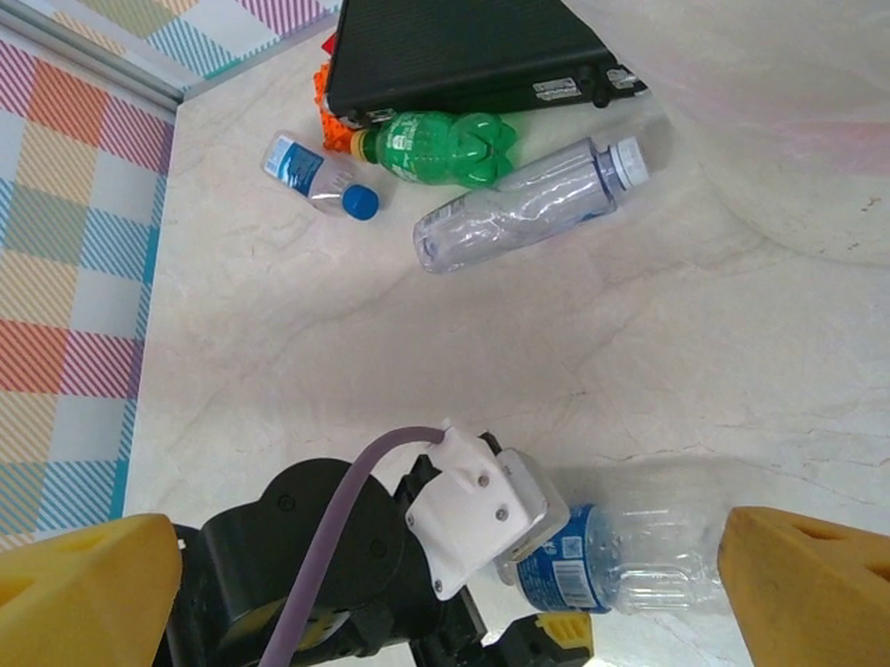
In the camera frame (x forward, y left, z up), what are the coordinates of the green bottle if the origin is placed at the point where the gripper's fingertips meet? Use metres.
(0.344, 0.001, 0.185)
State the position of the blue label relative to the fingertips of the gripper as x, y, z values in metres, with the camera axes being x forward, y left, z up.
(0.229, -0.071, -0.100)
